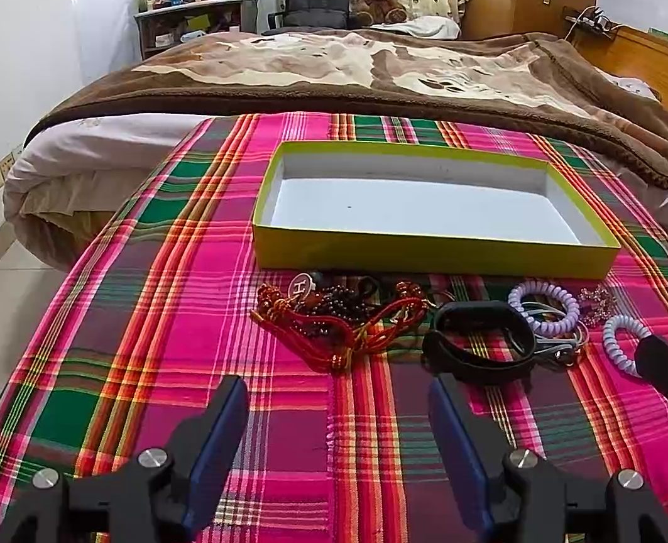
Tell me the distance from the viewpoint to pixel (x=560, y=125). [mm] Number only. 599
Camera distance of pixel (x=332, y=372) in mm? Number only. 200
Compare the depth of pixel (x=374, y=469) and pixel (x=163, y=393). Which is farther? pixel (x=163, y=393)
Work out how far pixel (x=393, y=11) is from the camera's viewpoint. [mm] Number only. 2072
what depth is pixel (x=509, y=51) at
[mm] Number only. 1459
